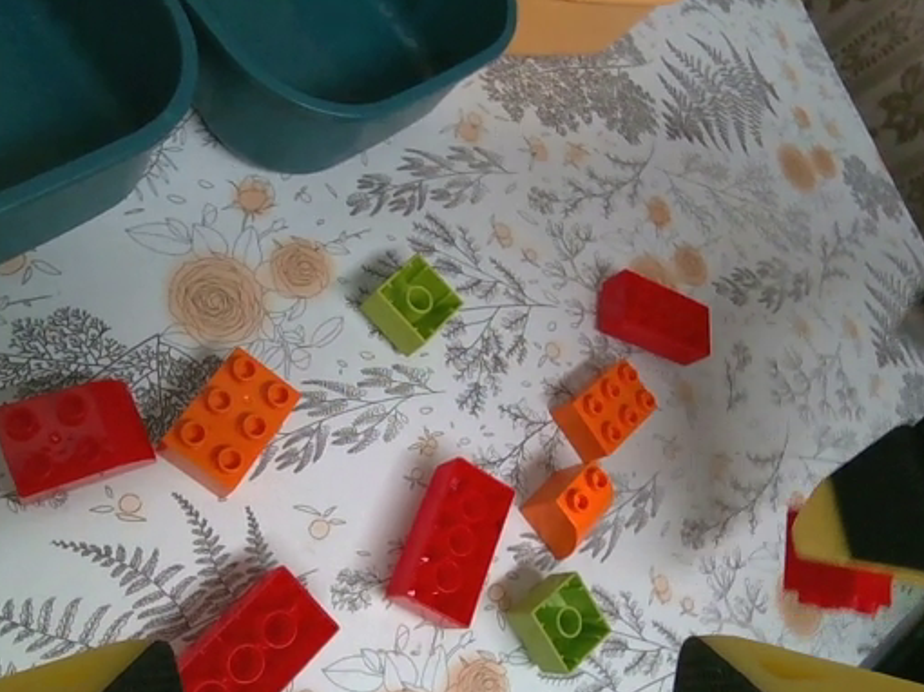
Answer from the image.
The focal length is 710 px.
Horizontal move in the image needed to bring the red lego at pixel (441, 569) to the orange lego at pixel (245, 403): left.
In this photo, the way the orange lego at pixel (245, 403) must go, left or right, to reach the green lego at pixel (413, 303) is right.
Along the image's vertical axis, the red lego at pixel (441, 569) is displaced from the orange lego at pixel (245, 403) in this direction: down.
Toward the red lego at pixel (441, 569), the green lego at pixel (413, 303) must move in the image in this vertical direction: down.
